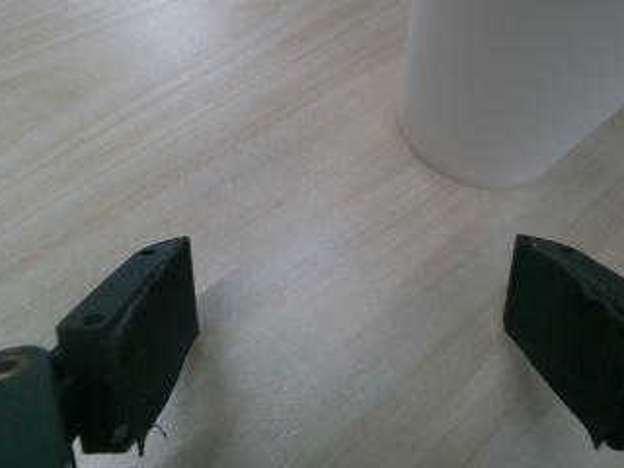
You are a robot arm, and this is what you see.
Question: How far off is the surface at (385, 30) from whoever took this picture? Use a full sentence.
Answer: The distance from the camera to the surface at (385, 30) is 18.6 centimetres.

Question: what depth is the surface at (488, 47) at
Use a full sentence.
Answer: The surface at (488, 47) is at a depth of 10.3 centimetres.

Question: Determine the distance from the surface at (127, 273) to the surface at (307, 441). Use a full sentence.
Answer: As the crow flies, the surface at (127, 273) to the surface at (307, 441) is 7.0 centimetres.

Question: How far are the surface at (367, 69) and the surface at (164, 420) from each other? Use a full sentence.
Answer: In the real scene, the surface at (367, 69) and the surface at (164, 420) are separated by 14.8 centimetres, point to point.

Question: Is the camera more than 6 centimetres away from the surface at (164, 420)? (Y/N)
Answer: Y

